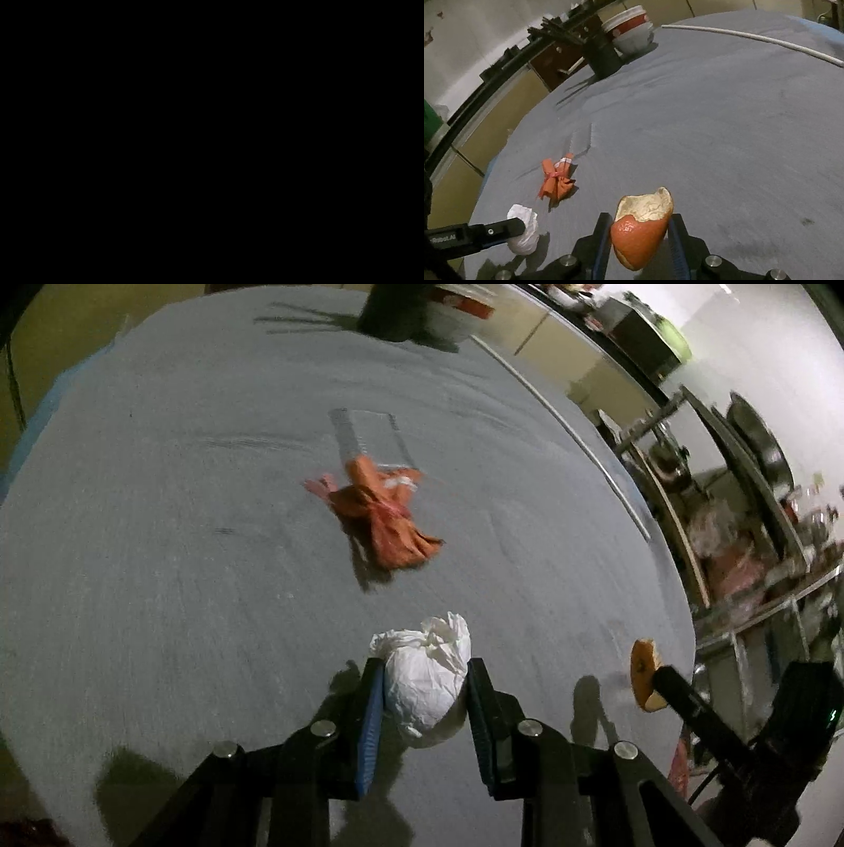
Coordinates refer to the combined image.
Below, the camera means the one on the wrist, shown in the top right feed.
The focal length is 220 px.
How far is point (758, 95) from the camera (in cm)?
22.8
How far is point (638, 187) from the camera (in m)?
0.224
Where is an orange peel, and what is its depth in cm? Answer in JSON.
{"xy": [641, 233], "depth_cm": 10.7}
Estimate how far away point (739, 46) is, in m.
0.321
